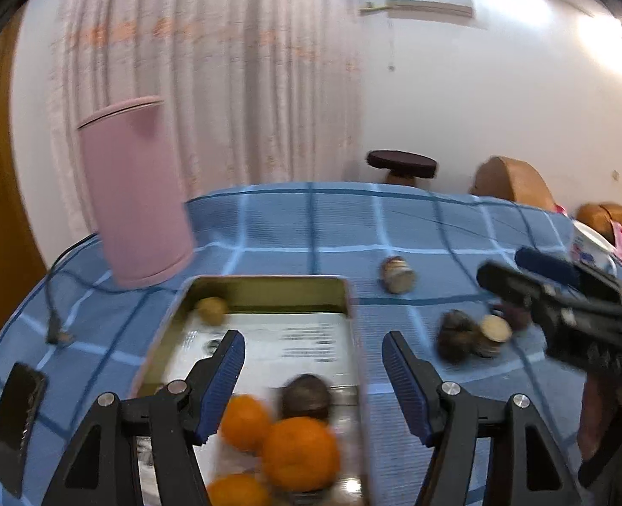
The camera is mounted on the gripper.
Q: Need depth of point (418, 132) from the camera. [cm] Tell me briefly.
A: 219.8 cm or so.
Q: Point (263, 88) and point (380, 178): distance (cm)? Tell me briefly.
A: My estimate is 169.6 cm.
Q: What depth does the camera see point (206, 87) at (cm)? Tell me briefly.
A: 92.4 cm, roughly.
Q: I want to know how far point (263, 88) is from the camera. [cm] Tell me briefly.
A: The depth is 113.7 cm.
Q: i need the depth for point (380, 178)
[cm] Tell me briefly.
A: 253.9 cm or so.
